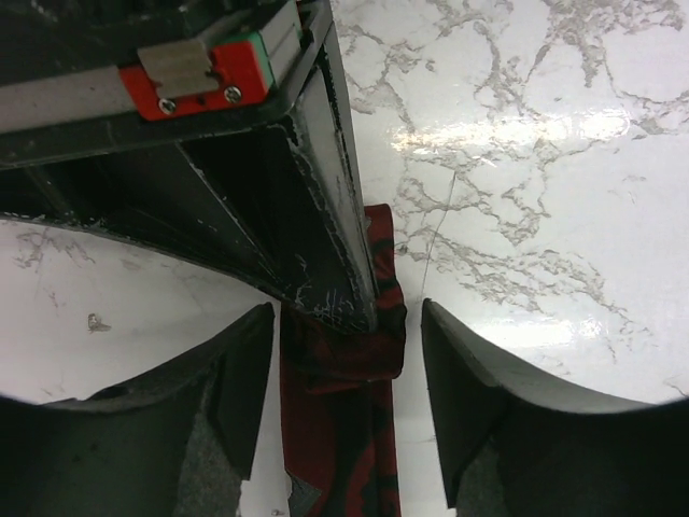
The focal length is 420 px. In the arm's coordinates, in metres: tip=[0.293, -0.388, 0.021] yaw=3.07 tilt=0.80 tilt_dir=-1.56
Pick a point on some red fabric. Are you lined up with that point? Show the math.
Red fabric: pixel (336, 376)
Spot straight below the gripper: (345, 312)
Error right in the image ≈ -0.002 m
Error up in the image ≈ -0.021 m
Image right, in the arm's axes = (cos(yaw), sin(yaw)) = (cos(3.07), sin(3.07)) = (-0.997, 0.072)
Image up, in the arm's axes = (-sin(yaw), cos(yaw)) = (-0.072, -0.997)
Move = error right × image right + error up × image up = -0.002 × (-0.997, 0.072) + (-0.021) × (-0.072, -0.997) = (0.004, 0.021) m
Target = tip + move = (0.293, -0.388) + (0.004, 0.021) = (0.297, -0.367) m
Distance to move = √(0.004² + 0.021²) = 0.021 m
Lined up (within 0.02 m)? 0.021 ≥ 0.02, so no
